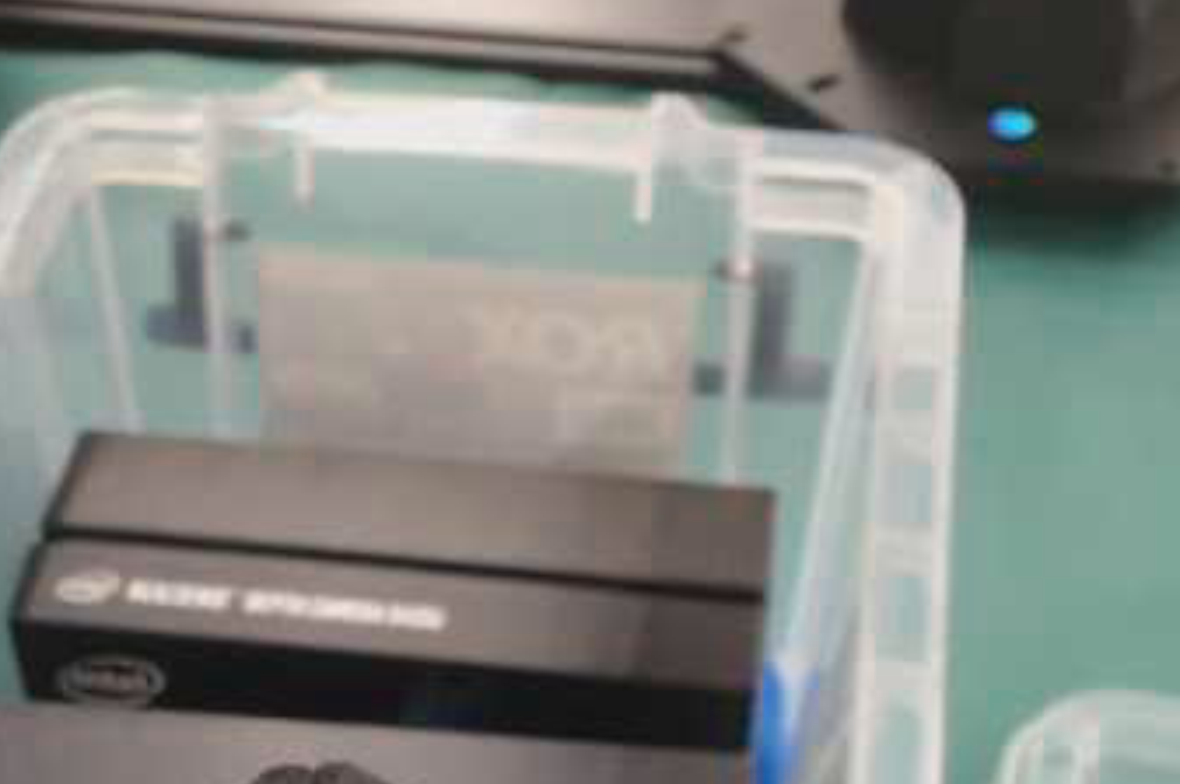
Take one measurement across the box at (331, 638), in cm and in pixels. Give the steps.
Real span: about 13.8 cm
Edges: (15, 615), (758, 670)
Apparent span = sqrt((758 - 15)^2 + (670 - 615)^2) = 745 px
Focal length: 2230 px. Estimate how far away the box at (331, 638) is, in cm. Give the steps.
Distance from the camera = focal length * real span / apparent span = 2230 * 13.8 / 745 = 41.3 cm
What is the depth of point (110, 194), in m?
0.464
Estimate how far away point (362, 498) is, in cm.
43.7
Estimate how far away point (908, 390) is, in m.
0.389
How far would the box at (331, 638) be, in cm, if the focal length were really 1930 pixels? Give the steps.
Distance from the camera = focal length * real span / apparent span = 1930 * 13.8 / 745 = 35.8 cm
